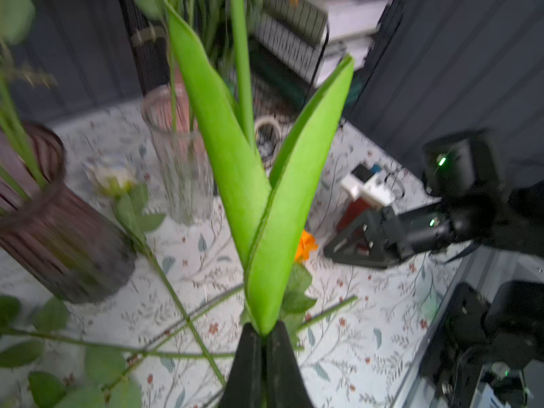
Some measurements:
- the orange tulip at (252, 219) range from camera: 7.0 cm.
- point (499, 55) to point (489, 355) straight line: 44.8 cm.
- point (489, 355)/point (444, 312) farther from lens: Point (444, 312).
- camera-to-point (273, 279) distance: 7.4 cm.
